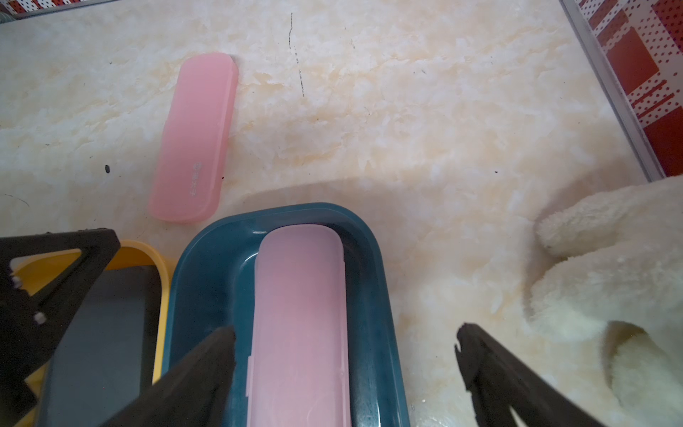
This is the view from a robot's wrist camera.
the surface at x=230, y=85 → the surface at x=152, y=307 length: 26 cm.
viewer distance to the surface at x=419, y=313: 23 cm.
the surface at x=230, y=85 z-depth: 32 cm.
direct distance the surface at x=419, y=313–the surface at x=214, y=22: 49 cm.
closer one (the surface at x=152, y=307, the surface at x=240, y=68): The surface at x=152, y=307.
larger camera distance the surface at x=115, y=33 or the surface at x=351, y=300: The surface at x=115, y=33.
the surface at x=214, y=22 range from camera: 38 cm.
